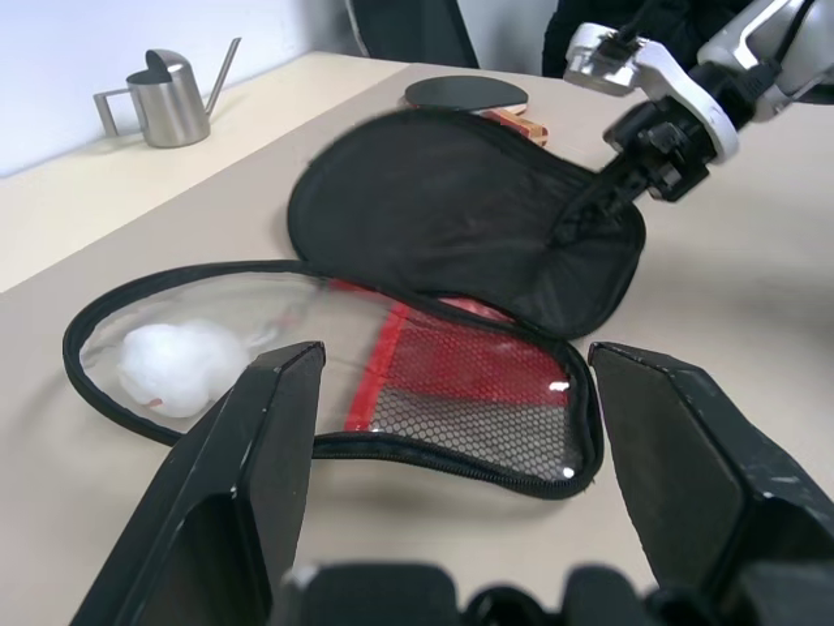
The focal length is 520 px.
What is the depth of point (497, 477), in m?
0.225
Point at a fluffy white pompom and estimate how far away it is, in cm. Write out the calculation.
Pixel: (177, 368)
Endpoints: (179, 324), (189, 416)
Span in pixels = √((189 - 179)² + (416 - 324)²) = 93 px
Real span ≈ 4.8 cm
Distance from the camera = focal length · real span / span in pixels = 520 · 4.8 / 93 = 26.8 cm
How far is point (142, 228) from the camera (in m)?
0.423
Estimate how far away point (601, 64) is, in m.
0.288
